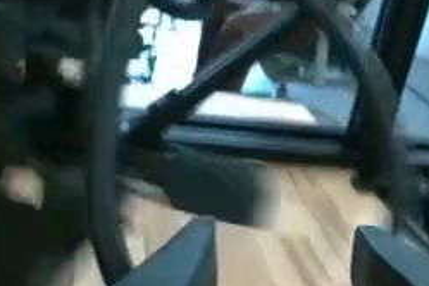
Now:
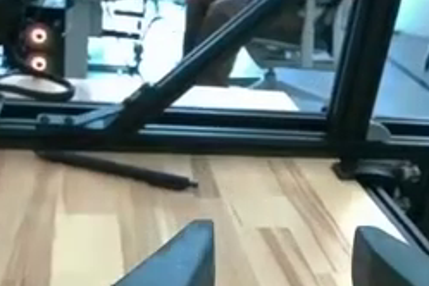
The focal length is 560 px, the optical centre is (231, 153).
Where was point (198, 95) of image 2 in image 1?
[221, 104]
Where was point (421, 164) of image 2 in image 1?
out of view
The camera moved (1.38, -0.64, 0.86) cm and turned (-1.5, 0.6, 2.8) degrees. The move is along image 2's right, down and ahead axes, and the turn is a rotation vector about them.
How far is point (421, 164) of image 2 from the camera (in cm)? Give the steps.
In image 1: out of view, so can't triangulate
Depth by eye ≈ 58.4 cm
